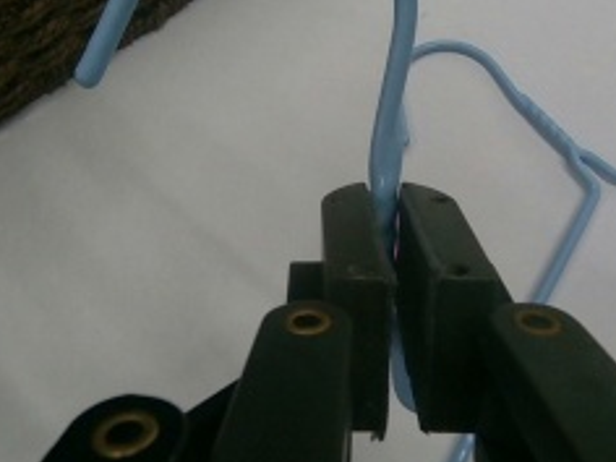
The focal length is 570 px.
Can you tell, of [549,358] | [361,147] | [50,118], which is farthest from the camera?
[50,118]

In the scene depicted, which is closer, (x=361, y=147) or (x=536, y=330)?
(x=536, y=330)

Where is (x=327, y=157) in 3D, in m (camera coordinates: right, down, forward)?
(0.008, -0.030, 0.233)

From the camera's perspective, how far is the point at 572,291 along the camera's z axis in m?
0.199

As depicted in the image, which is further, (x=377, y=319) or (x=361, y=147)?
(x=361, y=147)

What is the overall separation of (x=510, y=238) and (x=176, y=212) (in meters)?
0.129

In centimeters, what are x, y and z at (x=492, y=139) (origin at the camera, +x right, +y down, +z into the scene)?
(7.6, -3.8, 22.9)

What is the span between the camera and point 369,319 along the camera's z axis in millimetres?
76

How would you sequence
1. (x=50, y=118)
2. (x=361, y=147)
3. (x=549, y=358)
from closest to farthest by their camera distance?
1. (x=549, y=358)
2. (x=361, y=147)
3. (x=50, y=118)

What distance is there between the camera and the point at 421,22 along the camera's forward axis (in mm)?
260

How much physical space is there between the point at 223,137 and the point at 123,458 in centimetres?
19.7

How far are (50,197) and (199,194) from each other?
62mm

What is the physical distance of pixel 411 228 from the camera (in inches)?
3.54

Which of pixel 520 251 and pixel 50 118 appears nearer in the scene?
pixel 520 251

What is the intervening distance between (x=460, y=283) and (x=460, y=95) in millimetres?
184

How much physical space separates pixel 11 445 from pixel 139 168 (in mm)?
111

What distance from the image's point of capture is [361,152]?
0.232m

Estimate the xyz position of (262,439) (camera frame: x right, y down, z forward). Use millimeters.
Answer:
(-4, 19, 53)

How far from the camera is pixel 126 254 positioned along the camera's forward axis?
0.222m

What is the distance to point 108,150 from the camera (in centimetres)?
24.4

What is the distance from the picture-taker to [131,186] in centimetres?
23.5

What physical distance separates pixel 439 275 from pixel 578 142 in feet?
0.593

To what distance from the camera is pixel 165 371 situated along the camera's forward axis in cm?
20.0
